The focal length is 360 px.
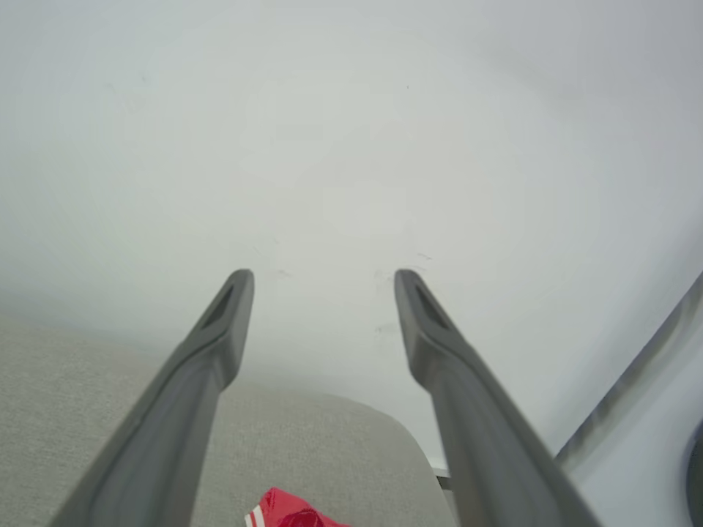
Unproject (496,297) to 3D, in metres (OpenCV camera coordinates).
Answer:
(0.245, 0.057, 0.628)

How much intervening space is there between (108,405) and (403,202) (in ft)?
1.45

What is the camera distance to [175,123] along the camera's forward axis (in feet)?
1.49

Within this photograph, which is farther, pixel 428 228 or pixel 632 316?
pixel 632 316

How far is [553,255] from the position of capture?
0.61 meters

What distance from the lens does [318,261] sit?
556 mm

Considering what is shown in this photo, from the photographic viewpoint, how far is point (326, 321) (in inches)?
23.52

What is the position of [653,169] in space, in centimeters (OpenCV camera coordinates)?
(47.3, -14.8, 58.0)

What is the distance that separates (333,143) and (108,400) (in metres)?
0.40

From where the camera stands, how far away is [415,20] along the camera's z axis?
1.494 feet

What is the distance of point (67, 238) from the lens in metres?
0.48

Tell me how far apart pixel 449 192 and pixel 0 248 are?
0.68 m

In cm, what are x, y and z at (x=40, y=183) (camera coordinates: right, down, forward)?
(-43.2, -11.2, 45.0)

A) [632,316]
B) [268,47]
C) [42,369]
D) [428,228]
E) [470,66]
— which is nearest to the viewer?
[42,369]

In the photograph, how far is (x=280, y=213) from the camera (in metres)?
0.52

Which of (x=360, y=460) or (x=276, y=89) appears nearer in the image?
(x=360, y=460)

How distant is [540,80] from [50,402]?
0.68 metres

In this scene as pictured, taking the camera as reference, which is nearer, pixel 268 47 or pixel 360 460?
pixel 360 460

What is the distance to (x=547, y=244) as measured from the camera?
0.60m

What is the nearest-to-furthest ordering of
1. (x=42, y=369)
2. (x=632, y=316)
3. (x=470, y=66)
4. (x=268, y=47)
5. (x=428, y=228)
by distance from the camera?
(x=42, y=369) → (x=268, y=47) → (x=470, y=66) → (x=428, y=228) → (x=632, y=316)

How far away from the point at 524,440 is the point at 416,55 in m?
0.51

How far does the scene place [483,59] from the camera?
0.48 m

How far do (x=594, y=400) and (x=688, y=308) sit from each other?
245 mm
